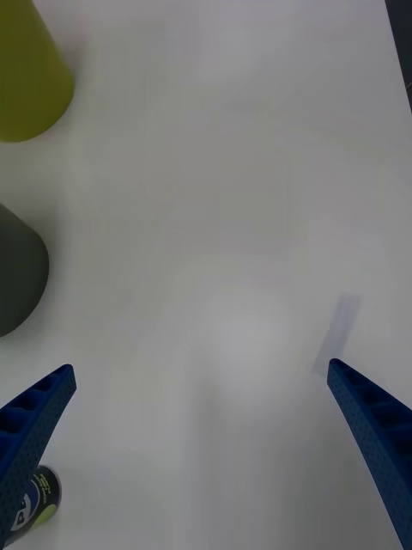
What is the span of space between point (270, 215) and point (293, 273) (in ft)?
0.233

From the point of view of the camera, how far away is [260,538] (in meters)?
0.286

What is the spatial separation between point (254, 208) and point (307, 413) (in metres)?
0.216

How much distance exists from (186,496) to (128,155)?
0.389 meters

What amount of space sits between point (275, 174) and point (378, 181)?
108mm

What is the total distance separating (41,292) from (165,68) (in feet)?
1.133

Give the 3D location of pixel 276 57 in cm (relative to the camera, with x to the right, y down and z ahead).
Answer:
(9.3, -28.3, 43.1)

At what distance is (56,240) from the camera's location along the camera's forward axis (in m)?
0.420

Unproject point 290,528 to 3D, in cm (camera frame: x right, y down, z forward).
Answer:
(7.3, 21.3, 28.3)

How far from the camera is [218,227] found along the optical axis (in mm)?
379

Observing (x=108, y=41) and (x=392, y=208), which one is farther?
(x=108, y=41)

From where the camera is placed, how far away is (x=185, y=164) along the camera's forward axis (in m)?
0.412

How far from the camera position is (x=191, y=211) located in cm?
39.2

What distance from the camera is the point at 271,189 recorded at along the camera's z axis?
1.242ft

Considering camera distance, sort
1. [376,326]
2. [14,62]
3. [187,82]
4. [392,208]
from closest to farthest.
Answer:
1. [376,326]
2. [392,208]
3. [14,62]
4. [187,82]

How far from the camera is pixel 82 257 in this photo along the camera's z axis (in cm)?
40.4

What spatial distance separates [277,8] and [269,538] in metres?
0.613

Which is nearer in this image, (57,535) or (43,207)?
(57,535)

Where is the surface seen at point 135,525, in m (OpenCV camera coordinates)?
(-0.064, 0.228, 0.307)

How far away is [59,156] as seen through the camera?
460 millimetres

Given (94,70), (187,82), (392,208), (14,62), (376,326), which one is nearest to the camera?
(376,326)

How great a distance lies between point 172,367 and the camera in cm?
34.3

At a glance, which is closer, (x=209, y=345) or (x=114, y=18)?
(x=209, y=345)
